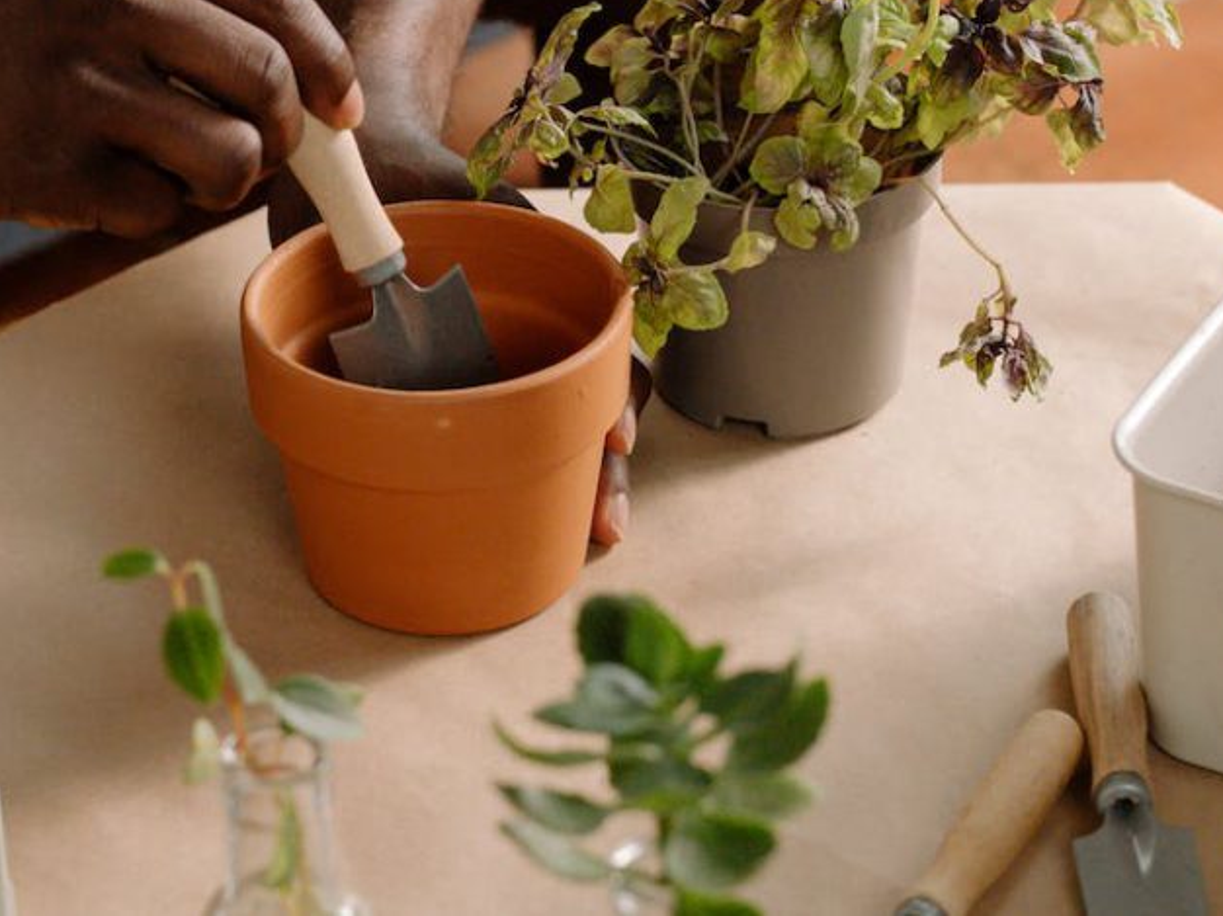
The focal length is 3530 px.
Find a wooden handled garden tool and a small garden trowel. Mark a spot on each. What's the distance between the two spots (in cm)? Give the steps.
Wooden handled garden tool: at (1122, 774), depth ≈ 111.2 cm
Small garden trowel: at (381, 266), depth ≈ 118.5 cm
Gap in the image plane ≈ 28.6 cm
Depth gap = 118.5 − 111.2 = 7.3 cm
Total distance = √(gap in the image plane² + depth gap²) = √(28.6² + 7.3²) = 29.5 cm
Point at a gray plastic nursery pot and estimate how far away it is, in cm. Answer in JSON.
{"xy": [801, 327], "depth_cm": 125.9}
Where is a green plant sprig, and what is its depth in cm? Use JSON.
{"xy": [231, 668], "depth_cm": 87.5}
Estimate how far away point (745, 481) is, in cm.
127.7
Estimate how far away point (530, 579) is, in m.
1.199
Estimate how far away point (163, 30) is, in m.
1.197
